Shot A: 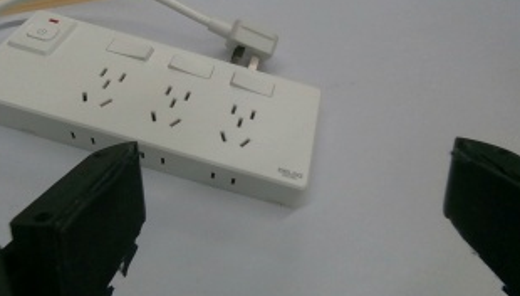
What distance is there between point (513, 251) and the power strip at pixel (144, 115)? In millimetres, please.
I get 194 mm.

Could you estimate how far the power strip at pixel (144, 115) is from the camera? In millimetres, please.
About 220 mm from the camera.

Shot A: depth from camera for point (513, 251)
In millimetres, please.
Depth: 75 mm.

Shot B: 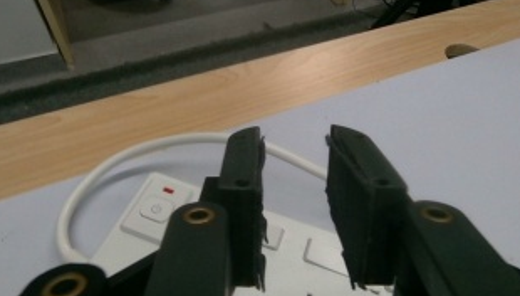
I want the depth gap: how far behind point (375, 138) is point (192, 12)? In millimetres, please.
Roughly 1294 mm farther from the camera.

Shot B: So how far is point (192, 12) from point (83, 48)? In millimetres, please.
Straight line: 480 mm.

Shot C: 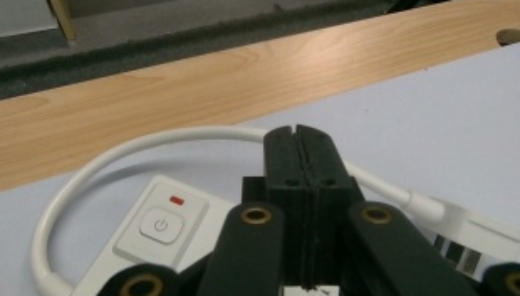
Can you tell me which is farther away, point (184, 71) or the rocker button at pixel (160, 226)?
Point (184, 71), by depth.

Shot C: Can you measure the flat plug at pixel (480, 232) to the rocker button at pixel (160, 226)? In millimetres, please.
About 143 mm.

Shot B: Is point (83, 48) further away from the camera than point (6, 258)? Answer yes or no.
yes

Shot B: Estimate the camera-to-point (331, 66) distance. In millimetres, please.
Close to 382 mm.

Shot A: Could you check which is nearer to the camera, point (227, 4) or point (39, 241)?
point (39, 241)

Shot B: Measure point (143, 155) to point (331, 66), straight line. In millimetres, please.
roughly 216 mm

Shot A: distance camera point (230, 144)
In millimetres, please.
Maybe 220 mm.

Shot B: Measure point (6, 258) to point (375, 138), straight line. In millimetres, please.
Roughly 265 mm in a straight line.

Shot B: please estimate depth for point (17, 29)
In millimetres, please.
Roughly 1198 mm.

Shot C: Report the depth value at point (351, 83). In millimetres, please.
300 mm, roughly.

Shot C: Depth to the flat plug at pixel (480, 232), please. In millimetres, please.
164 mm.

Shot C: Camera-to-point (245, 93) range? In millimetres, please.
Maybe 286 mm.

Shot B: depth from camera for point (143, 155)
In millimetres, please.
About 272 mm from the camera.

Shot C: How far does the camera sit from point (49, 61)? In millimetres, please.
Approximately 1210 mm.

